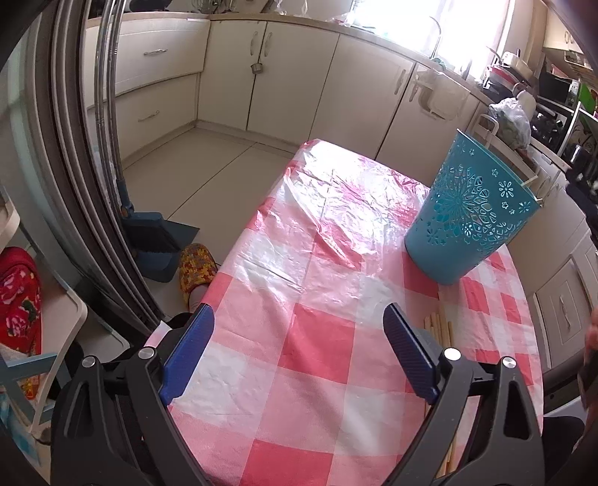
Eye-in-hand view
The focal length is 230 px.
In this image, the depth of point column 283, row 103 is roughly 105 cm.
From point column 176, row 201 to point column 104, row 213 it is 62 cm.
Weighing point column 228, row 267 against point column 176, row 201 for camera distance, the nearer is point column 228, row 267.
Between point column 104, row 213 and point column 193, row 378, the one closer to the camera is point column 193, row 378.
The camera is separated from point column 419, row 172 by 106 cm.
